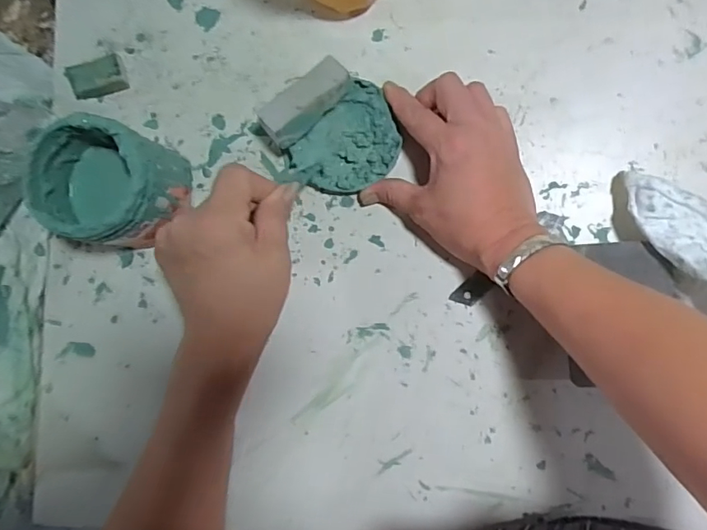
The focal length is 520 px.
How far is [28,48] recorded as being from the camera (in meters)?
0.463

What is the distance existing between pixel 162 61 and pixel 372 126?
183 mm

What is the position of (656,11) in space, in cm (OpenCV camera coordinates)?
(22.0, -18.5, 35.8)

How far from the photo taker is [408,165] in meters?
0.391

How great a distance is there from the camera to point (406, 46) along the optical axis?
388mm

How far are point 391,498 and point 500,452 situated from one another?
0.297ft

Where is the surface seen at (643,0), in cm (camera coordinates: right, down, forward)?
(21.1, -19.3, 36.0)

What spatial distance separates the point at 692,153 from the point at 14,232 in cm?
53.6

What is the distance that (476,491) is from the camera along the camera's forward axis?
0.382m

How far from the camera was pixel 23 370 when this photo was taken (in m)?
0.437

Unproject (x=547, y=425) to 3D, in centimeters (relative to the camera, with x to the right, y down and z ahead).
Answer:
(14.5, 11.9, 37.4)

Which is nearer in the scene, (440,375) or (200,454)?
(200,454)

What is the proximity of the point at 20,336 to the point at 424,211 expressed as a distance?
331mm

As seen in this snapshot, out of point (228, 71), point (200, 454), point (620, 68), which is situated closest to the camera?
point (200, 454)

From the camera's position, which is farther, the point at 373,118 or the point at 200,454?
the point at 373,118

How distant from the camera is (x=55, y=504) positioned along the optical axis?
0.430m

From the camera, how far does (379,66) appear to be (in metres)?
0.390

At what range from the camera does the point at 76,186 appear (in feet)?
1.306

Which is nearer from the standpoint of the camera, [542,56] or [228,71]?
[542,56]

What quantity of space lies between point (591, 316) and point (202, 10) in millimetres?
368

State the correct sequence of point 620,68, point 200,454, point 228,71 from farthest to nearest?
point 228,71 > point 620,68 > point 200,454

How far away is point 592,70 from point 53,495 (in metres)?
0.532

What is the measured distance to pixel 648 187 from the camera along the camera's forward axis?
33.0cm
